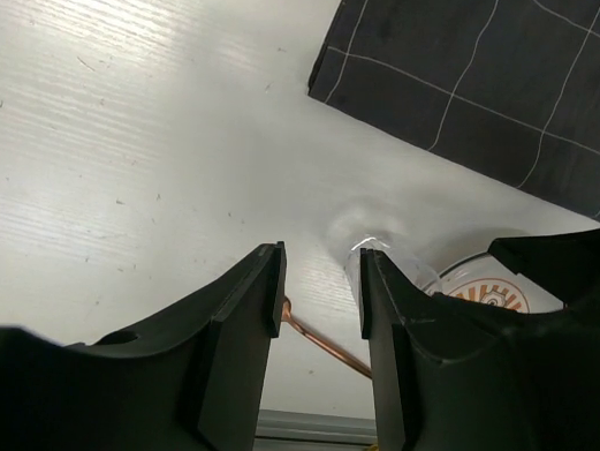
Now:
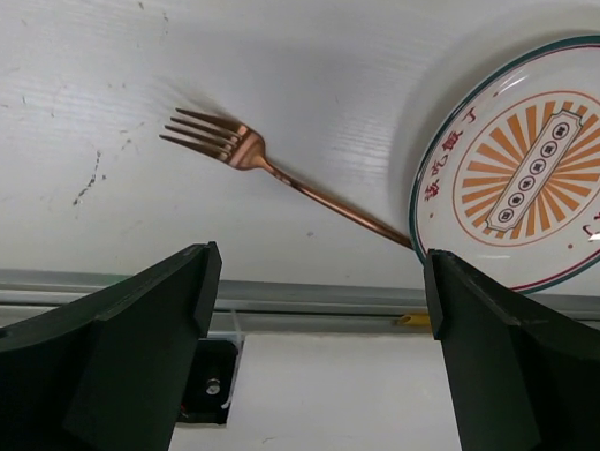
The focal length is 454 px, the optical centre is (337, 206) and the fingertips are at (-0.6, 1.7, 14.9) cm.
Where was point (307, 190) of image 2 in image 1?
[310, 336]
